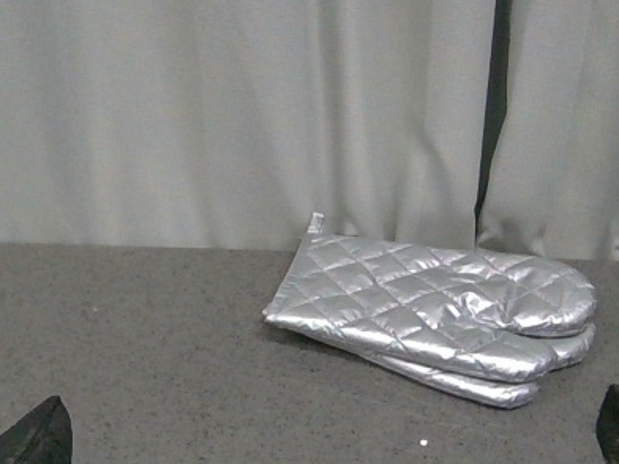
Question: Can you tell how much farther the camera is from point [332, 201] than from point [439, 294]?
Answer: 10.7 centimeters

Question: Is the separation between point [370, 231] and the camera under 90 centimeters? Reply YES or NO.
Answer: YES

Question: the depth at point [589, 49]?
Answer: 58.8 centimeters

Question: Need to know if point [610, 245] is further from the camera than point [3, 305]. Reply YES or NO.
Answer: YES

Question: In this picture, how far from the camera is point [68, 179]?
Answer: 62.0 centimeters

